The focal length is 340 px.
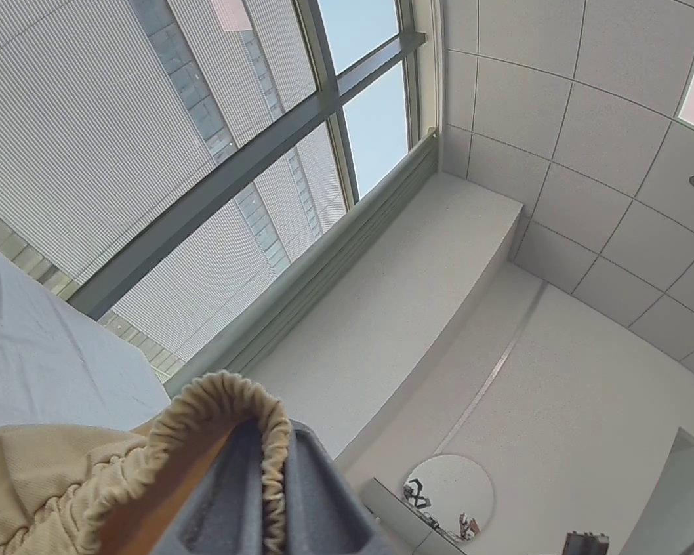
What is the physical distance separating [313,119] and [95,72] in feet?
3.447

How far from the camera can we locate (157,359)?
1586mm

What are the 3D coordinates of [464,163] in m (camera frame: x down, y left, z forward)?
(-0.891, -0.967, 2.651)

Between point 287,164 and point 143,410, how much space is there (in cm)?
133.2

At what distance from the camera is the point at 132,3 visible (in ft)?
2.527

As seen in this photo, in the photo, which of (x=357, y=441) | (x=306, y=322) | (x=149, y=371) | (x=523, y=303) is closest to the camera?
(x=149, y=371)

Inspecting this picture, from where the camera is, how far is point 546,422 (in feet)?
7.926

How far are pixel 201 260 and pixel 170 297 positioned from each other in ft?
0.773

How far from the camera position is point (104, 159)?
3.249 ft

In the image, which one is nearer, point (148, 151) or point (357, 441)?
point (148, 151)

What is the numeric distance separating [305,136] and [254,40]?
534mm

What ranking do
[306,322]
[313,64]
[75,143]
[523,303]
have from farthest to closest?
[523,303]
[306,322]
[313,64]
[75,143]

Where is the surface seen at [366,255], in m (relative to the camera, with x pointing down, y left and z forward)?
(-0.156, -0.142, 2.479)

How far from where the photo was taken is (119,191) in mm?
1105

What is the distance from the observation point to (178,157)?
1257mm

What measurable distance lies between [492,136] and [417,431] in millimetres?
2178

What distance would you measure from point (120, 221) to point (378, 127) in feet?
5.747

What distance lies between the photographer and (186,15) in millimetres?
949

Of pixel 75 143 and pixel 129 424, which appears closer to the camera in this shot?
pixel 129 424

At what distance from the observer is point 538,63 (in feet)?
5.562

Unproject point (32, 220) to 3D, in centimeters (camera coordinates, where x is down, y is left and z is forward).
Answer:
(-18.5, 109.3, 85.4)

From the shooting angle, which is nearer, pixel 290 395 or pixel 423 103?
pixel 290 395

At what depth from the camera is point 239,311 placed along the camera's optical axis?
193.9cm
